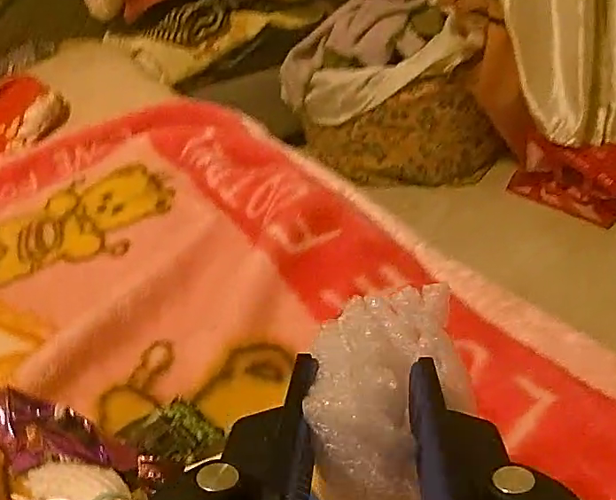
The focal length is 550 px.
The distance between the lens and the point at (x=610, y=149) is 1.217 metres.
The z-distance from the camera to the point at (x=183, y=59) is 1.482 metres.
Taking depth into account, the point at (x=167, y=461) and the point at (x=52, y=410) are 0.061 metres apart.
Seen from the camera, of the point at (x=609, y=54) and the point at (x=52, y=410) the further one is the point at (x=609, y=54).
As far as I can tell, the point at (x=566, y=186) is 1.283 metres from the camera.
Measured from the camera, the point at (x=97, y=296) is 0.406 metres away.
In camera coordinates, the point at (x=167, y=461) has a depth of 0.249 metres.
